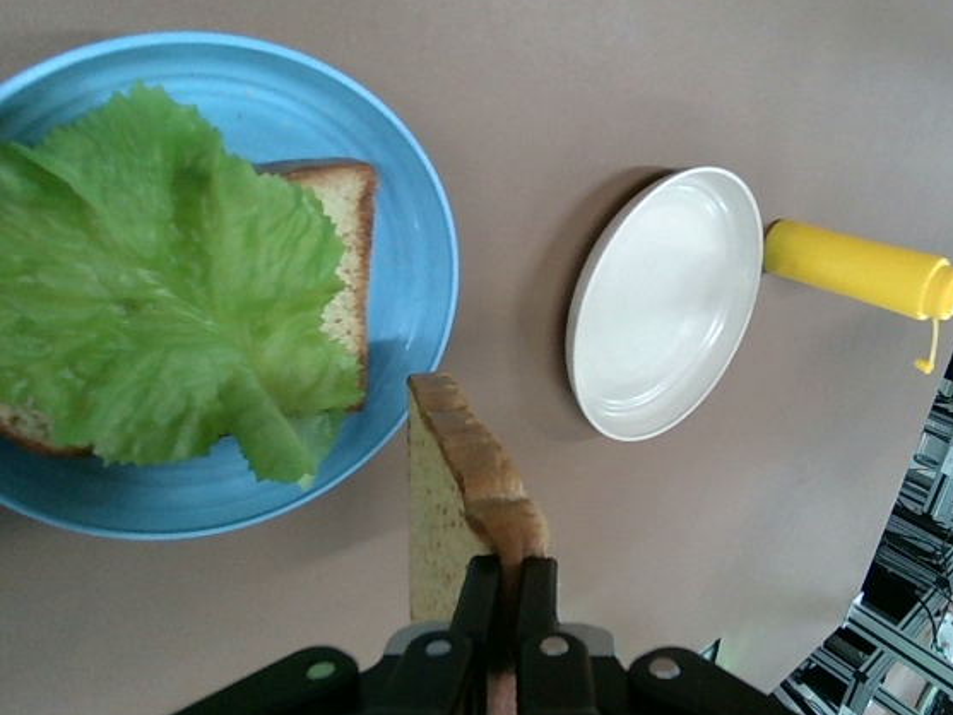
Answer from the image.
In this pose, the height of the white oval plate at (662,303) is 0.024 meters.
